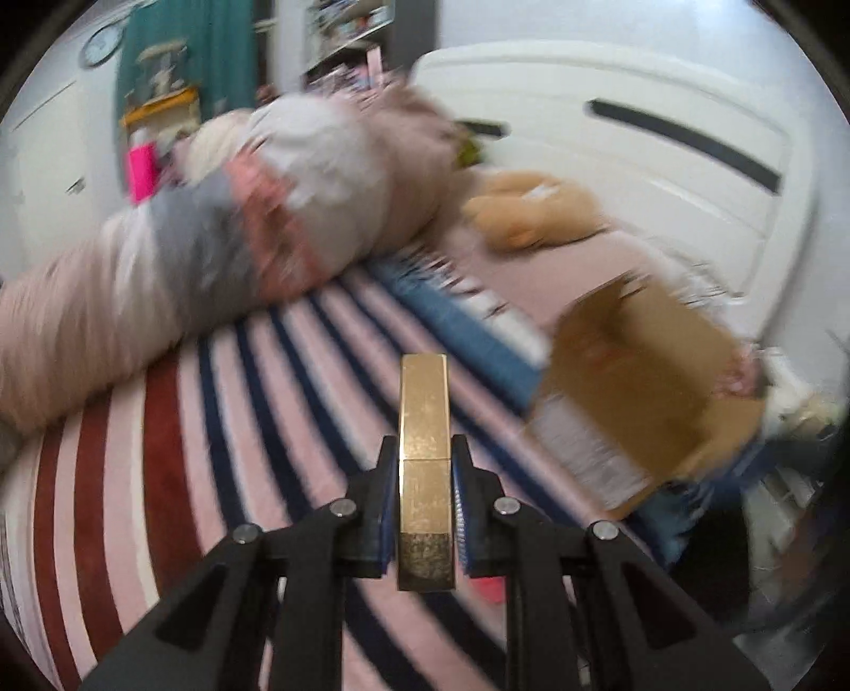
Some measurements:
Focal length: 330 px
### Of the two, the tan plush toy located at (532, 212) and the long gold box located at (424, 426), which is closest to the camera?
The long gold box

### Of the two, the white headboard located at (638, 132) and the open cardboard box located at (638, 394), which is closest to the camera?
The open cardboard box

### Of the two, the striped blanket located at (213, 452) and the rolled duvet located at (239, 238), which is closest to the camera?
The striped blanket

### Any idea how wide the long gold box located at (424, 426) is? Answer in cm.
~1.8 cm

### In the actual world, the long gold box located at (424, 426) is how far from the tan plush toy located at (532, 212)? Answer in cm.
~52.4 cm

